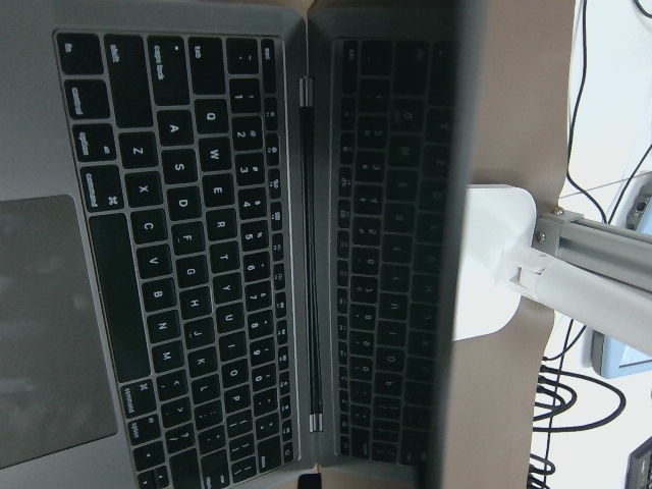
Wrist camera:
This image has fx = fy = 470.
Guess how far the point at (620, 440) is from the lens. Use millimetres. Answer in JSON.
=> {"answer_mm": 824}
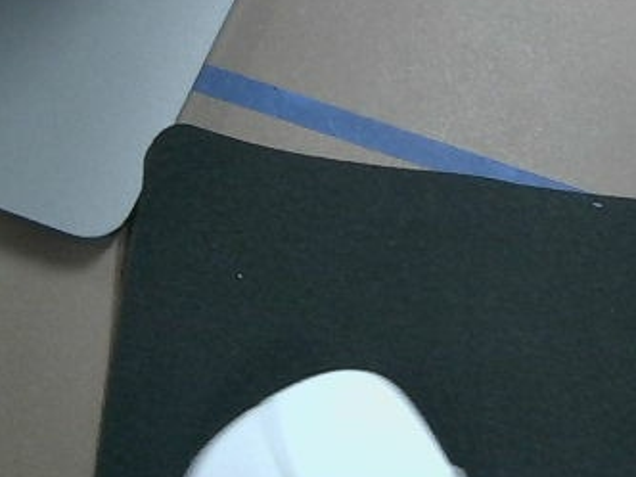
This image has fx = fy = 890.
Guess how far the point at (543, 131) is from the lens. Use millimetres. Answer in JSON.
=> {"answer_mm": 268}
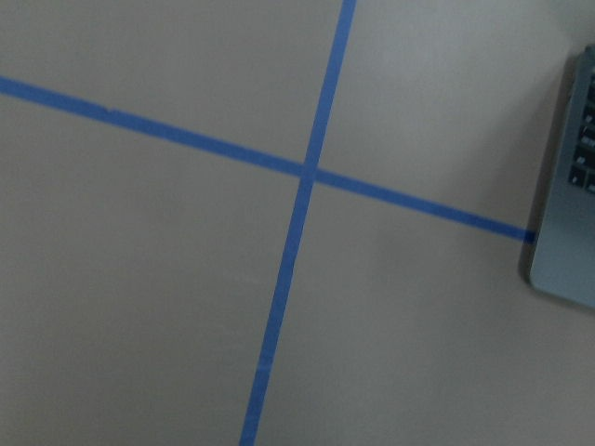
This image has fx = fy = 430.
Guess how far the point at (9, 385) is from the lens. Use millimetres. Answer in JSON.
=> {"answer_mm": 243}
